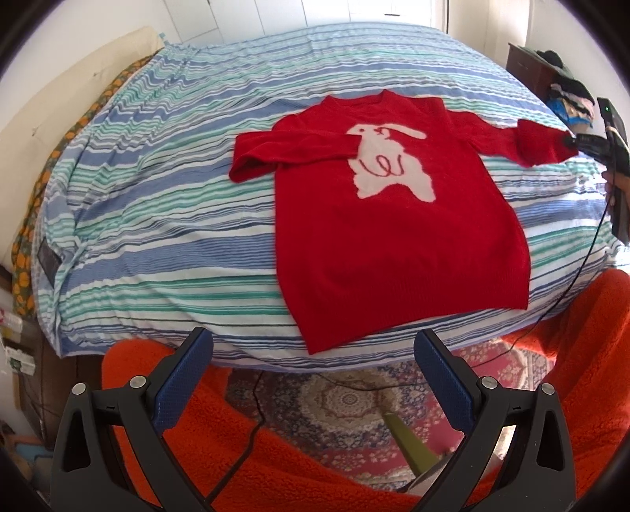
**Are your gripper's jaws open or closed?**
Open.

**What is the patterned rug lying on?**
The rug is lying on the floor.

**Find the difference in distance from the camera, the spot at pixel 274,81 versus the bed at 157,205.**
18.2 cm

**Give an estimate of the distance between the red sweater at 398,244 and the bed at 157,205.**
43.3 cm

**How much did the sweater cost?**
Can't tell from the photo.

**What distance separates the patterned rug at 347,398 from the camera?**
60.6 cm

